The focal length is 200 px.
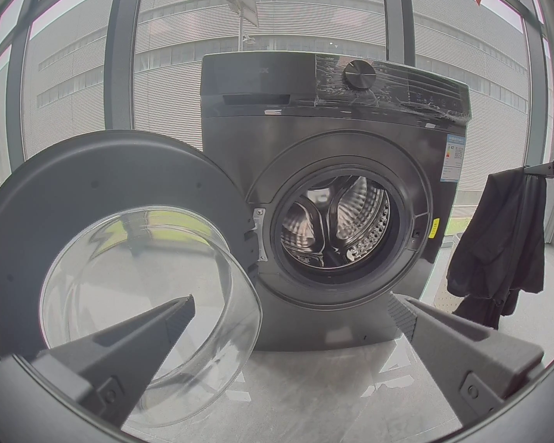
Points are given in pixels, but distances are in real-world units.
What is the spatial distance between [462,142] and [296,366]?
797mm

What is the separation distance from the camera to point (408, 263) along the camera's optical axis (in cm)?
47.5

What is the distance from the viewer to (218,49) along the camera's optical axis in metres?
0.774

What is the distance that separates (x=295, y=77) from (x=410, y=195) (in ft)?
1.163

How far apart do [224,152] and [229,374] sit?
0.378m

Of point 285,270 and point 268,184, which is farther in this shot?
point 285,270

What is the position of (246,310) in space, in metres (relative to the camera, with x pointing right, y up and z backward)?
(-0.046, -0.134, -0.292)

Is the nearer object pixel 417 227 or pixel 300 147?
pixel 300 147

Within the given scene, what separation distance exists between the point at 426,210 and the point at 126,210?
0.568m

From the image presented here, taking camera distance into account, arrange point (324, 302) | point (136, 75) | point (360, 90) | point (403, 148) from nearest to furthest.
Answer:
point (360, 90) → point (403, 148) → point (324, 302) → point (136, 75)

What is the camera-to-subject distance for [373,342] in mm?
620

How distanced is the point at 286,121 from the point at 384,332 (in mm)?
714

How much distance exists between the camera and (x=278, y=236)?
0.448 meters

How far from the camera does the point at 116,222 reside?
185 millimetres

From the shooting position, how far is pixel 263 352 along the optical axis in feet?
2.093

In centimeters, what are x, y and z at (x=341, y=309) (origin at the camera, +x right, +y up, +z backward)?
(17.6, -25.1, -53.1)

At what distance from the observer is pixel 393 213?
0.437 metres

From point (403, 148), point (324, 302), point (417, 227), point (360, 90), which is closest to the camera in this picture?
point (360, 90)

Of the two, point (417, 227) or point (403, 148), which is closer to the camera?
point (403, 148)

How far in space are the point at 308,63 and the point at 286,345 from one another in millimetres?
764

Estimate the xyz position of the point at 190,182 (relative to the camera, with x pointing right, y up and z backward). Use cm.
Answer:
(-11.4, 4.9, -25.0)

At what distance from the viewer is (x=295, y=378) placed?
0.558m

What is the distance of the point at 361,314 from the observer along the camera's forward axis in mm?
547
